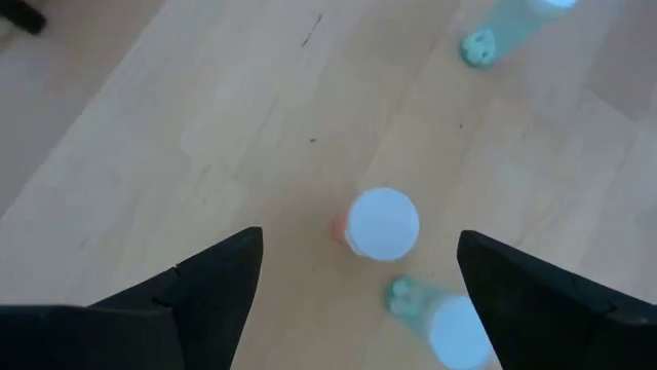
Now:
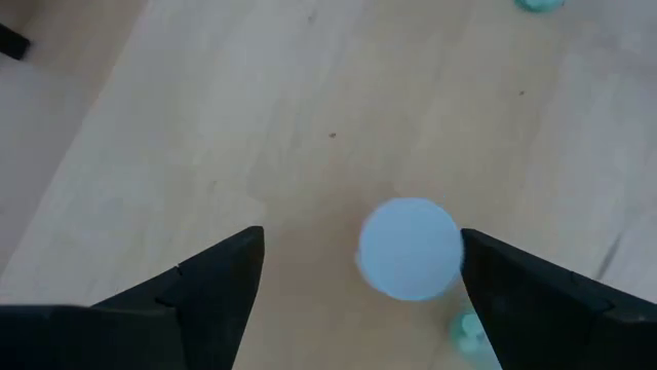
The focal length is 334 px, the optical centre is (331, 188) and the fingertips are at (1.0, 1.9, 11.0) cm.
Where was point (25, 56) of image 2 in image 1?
[40, 31]
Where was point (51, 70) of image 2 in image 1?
[60, 51]
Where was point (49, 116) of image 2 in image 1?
[55, 92]
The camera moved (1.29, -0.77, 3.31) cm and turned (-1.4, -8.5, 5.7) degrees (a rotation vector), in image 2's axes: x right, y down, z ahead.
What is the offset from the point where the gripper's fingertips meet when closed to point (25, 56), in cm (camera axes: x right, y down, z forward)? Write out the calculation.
In image 1: (40, 31)
Lens distortion: small
Corrected for the turn = (40, 31) rotated by (1.4, 8.5, -5.7) degrees = (103, 63)
Parallax in x = 103 − 25 = 78 px
Pixels from centre = 103 − 331 = -228 px
Depth = (focal length × move right − pixels from centre × move ahead) ÷ parallax = (334 × 1.29 − (-228) × 3.31) ÷ 78 = (430.86 − (-754.68)) ÷ 78 = 1185.54 ÷ 78 = 15.2 cm
Right of the camera ≈ -14.1 cm
Down from the camera ≈ -6.1 cm
From the fingertips = (right, down, depth) − fingertips = (-14.1, -6.1, 15.2) − (1.0, 1.9, 11.0) = (-15.1, -8.0, 4.2) cm
Is that point where the fingertips would close? no
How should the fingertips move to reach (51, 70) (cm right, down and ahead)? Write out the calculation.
In image 1: (60, 51)
Lens distortion: small
Corrected for the turn = (60, 51) rotated by (1.4, 8.5, -5.7) degrees = (121, 79)
Parallax in x = 121 − 51 = 70 px
Pixels from centre = 121 − 331 = -210 px
Depth = (focal length × move right − pixels from centre × move ahead) ÷ parallax = (334 × 1.29 − (-210) × 3.31) ÷ 70 = (430.86 − (-695.1)) ÷ 70 = 1125.96 ÷ 70 = 16.1 cm
Right of the camera ≈ -13.7 cm
Down from the camera ≈ -5.8 cm
From the fingertips = (right, down, depth) − fingertips = (-13.7, -5.8, 16.1) − (1.0, 1.9, 11.0) = (-14.7, -7.7, 5.1) cm
Is that point where the fingertips would close? no
